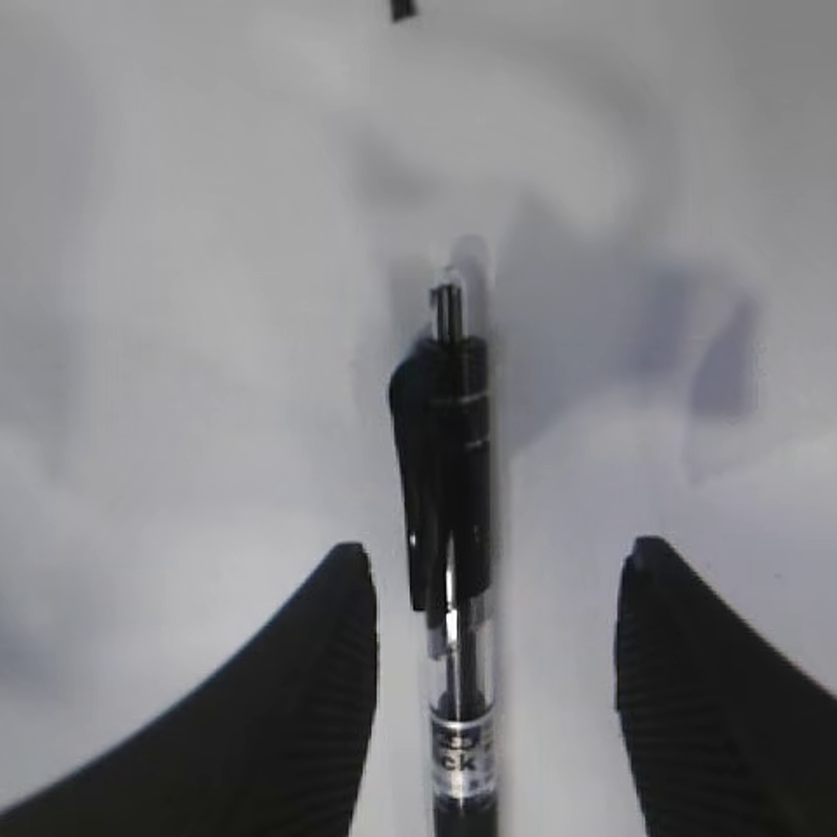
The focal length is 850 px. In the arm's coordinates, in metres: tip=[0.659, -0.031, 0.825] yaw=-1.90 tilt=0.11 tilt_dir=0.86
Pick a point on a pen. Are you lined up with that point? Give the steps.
Pen: at (455, 525)
Where the gripper would land: (501, 487)
Offset right in the picture ≈ -0.007 m
Offset up in the picture ≈ -0.004 m
Picture right, in the arm's axes = (cos(yaw), sin(yaw)) = (cos(-1.90), sin(-1.90)) = (-0.323, -0.946)
Picture up, in the arm's axes = (-sin(yaw), cos(yaw)) = (0.946, -0.323)
Move = offset right * picture right + offset up * picture up = -0.007 * (-0.323, -0.946) + (-0.004) * (0.946, -0.323) = (-0.002, 0.008) m
New position = tip + move = (0.659, -0.031) + (-0.002, 0.008) = (0.657, -0.023) m
Distance to move = sqrt((-0.002)^2 + 0.008^2) = 0.008 m
Lined up (within 0.02 m)? 0.008 < 0.02, so yes
